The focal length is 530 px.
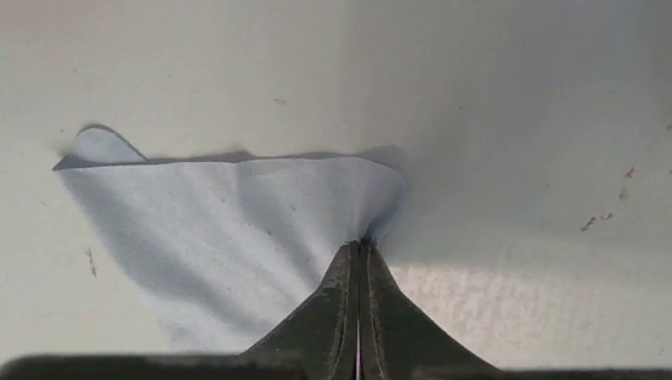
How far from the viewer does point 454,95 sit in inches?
5.14

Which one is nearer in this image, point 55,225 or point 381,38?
point 381,38

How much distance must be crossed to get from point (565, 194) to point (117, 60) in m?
0.13

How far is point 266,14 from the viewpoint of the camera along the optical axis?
135mm

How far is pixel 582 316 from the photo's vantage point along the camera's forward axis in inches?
5.63

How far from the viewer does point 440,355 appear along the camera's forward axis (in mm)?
75

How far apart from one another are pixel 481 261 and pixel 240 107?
3.10 inches

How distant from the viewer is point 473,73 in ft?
0.42

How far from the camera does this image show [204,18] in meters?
0.14

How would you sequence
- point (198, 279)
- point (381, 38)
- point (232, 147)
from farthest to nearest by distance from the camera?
point (198, 279)
point (232, 147)
point (381, 38)

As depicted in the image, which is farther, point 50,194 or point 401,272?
point 50,194

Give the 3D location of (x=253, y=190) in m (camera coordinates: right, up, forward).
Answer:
(-0.024, 0.000, 0.155)

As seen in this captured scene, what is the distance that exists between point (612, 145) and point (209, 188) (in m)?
0.11

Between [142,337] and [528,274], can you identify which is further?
[142,337]

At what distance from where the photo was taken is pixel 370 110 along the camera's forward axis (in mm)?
137

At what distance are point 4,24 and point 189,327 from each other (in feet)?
0.35

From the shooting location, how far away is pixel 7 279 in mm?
194

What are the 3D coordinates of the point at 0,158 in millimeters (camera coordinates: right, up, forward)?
(-108, 10, 174)

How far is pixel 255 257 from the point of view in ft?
0.54

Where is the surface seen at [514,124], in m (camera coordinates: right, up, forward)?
(0.045, 0.016, 0.129)

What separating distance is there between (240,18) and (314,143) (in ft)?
0.12

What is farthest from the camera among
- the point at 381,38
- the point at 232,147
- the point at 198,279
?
the point at 198,279

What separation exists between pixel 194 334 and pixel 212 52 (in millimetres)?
95
